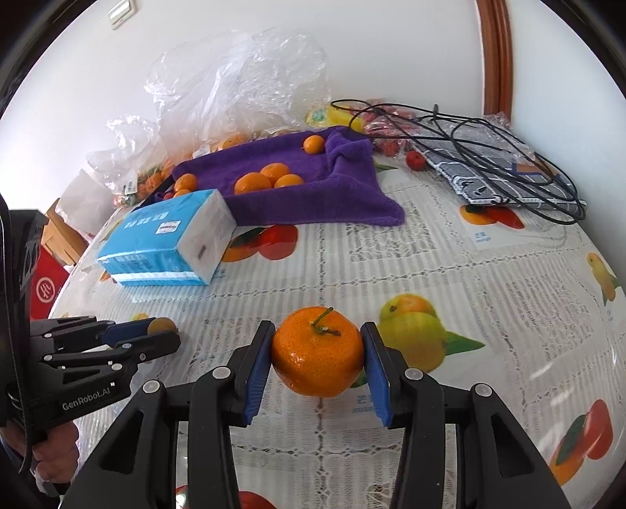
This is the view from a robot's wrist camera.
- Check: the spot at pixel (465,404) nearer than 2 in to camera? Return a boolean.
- False
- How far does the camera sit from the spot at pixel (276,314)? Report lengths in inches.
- Approx. 6.8 in
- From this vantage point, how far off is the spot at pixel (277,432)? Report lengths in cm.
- Approx. 11.1 cm
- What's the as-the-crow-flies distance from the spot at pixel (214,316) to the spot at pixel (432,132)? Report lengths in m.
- Approx. 0.372 m
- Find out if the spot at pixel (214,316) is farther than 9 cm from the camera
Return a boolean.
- True
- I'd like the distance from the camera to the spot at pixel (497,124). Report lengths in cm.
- Approx. 32.6 cm
